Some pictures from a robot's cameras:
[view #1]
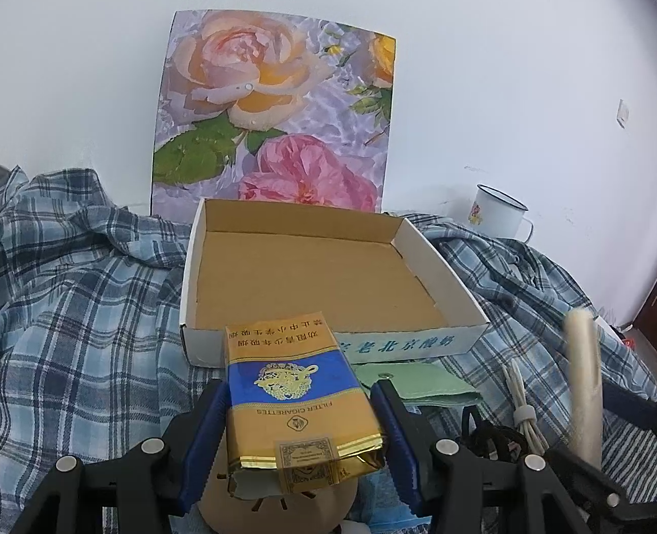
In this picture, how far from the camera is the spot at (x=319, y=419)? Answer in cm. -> 9.7 cm
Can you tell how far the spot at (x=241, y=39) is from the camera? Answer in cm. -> 30.5 cm
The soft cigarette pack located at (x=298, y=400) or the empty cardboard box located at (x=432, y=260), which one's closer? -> the soft cigarette pack
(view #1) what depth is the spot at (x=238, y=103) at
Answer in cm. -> 33.1 cm
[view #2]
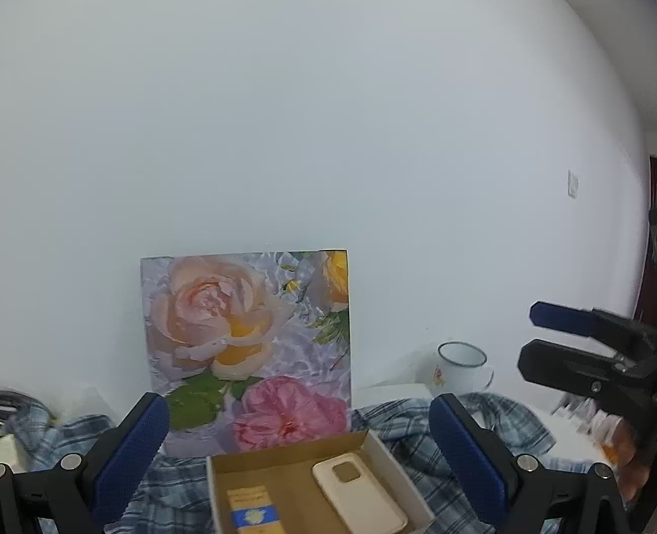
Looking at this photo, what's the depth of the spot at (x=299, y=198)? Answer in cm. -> 47.5 cm
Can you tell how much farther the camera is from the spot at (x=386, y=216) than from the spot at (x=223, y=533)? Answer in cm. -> 31.2 cm
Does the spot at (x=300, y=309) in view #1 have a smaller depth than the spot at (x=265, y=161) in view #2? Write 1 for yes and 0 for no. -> 1
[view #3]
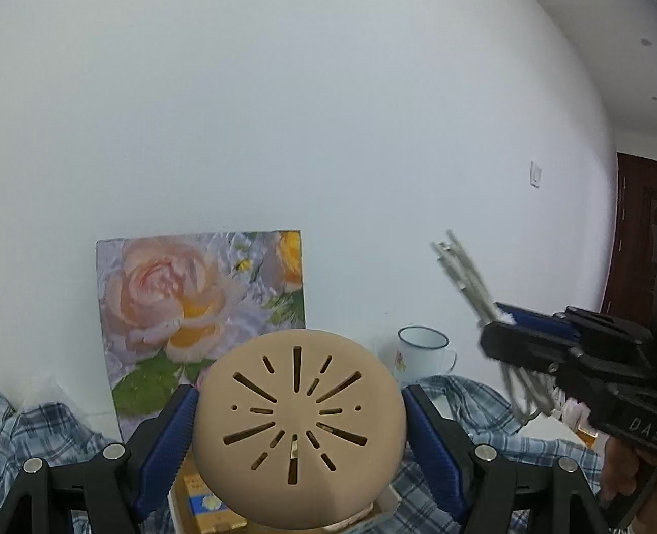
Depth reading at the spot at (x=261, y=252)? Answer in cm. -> 44.1 cm
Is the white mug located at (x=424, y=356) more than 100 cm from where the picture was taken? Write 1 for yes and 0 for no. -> 0
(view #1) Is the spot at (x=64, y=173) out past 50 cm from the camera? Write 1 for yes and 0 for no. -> 0
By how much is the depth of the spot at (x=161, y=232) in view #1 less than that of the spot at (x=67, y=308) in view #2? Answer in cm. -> 6.3 cm
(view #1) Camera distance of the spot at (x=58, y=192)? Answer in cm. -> 25.1 cm
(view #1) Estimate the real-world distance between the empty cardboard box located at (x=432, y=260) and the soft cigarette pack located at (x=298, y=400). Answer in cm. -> 25.9 cm
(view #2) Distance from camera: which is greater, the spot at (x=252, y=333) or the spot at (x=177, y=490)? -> the spot at (x=252, y=333)
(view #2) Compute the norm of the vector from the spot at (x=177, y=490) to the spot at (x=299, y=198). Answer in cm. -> 45.0 cm
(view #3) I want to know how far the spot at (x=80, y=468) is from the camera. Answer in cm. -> 5.1 cm
